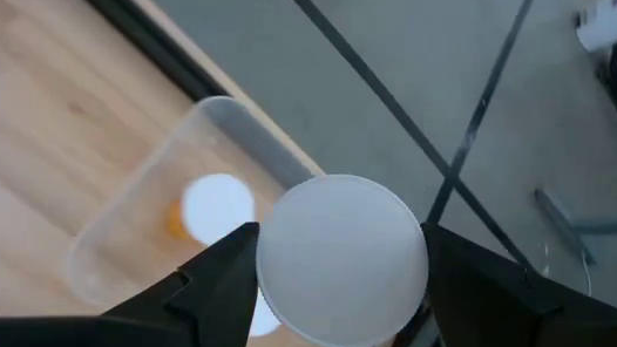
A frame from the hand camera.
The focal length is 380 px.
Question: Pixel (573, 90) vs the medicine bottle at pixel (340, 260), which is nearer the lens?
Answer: the medicine bottle at pixel (340, 260)

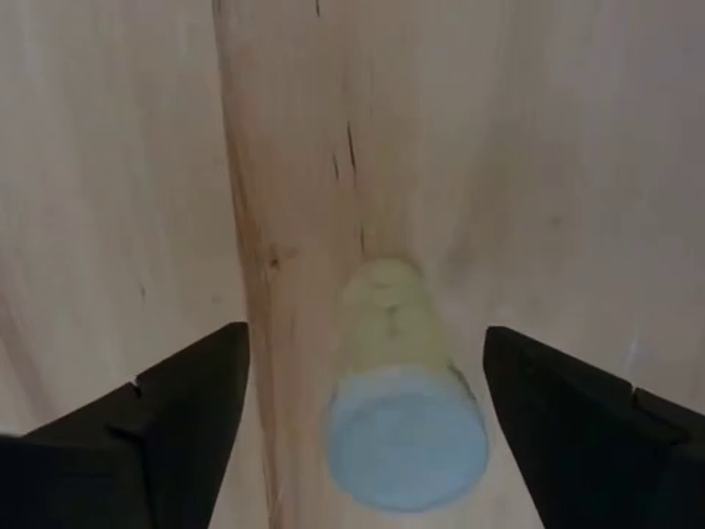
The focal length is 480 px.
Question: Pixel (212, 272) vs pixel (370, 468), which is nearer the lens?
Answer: pixel (370, 468)

